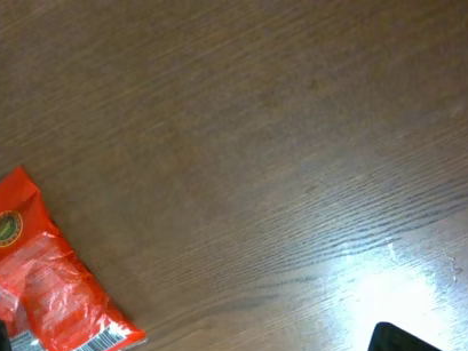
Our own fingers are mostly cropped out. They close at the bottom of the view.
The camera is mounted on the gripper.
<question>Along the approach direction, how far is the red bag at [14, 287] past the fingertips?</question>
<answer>~5.8 inches</answer>
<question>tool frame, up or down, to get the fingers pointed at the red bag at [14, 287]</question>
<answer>down</answer>
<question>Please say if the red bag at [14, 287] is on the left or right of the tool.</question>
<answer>left</answer>
